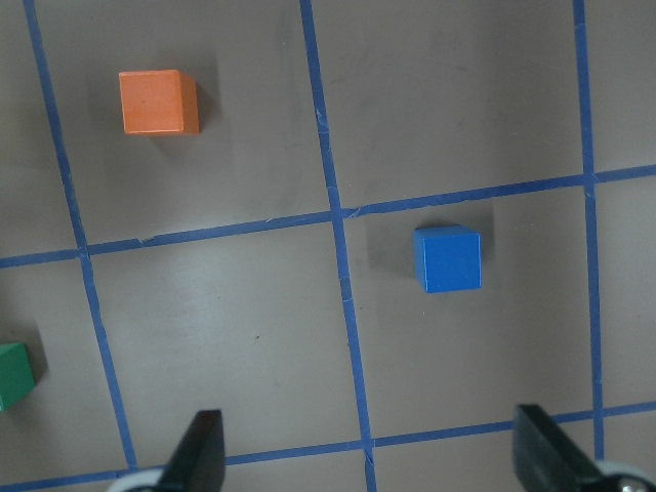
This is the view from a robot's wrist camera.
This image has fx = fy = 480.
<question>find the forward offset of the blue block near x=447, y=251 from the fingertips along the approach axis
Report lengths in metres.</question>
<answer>0.249 metres forward.</answer>
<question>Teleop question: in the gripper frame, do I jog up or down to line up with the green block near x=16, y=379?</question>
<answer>The gripper should go down.</answer>
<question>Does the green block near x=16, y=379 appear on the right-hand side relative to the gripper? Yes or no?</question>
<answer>No</answer>
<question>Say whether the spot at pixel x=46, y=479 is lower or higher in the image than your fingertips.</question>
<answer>The spot at pixel x=46, y=479 is lower in the image.</answer>
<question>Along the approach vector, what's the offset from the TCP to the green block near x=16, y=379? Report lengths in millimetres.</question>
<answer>I'd say 286 millimetres.</answer>
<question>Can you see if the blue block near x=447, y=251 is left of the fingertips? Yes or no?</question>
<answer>No</answer>
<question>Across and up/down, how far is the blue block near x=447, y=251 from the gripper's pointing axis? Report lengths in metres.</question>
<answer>It's 0.087 metres right and 0.026 metres up in the gripper's frame.</answer>
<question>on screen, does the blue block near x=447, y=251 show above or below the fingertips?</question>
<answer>In the photo, the blue block near x=447, y=251 is above the fingertips.</answer>
